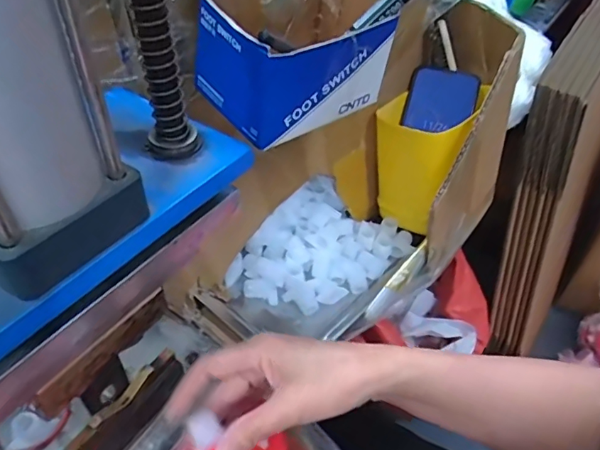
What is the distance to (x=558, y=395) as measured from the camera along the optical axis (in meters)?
0.350

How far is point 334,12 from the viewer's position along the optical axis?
0.394m

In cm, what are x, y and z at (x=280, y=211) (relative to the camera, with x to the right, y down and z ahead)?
(-2.0, -1.4, 52.4)

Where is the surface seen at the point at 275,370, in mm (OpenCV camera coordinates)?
(-16, 97, 334)

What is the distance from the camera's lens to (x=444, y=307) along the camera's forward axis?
1033mm

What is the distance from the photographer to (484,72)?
572 mm

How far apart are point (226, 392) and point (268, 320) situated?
0.163 meters

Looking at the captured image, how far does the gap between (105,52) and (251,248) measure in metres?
0.246

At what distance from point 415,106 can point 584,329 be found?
1004 millimetres

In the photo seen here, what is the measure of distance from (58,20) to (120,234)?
0.334 feet

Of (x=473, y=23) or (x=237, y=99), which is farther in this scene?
(x=473, y=23)

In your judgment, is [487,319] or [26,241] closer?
[26,241]

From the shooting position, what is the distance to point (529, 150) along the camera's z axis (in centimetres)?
79.7

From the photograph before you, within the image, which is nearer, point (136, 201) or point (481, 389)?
point (136, 201)

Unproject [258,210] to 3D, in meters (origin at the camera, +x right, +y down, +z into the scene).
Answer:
(-0.039, -0.013, 0.487)

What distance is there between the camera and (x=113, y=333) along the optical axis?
334 mm

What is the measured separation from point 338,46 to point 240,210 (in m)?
0.212

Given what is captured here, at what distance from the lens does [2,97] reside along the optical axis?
0.642 ft

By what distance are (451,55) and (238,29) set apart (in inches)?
13.43

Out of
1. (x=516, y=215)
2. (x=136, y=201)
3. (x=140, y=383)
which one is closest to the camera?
(x=136, y=201)

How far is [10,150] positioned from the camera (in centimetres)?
20.5

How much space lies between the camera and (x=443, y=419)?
0.360 metres

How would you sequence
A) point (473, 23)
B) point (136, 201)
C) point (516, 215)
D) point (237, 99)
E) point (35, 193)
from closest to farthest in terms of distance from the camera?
point (35, 193)
point (136, 201)
point (237, 99)
point (473, 23)
point (516, 215)
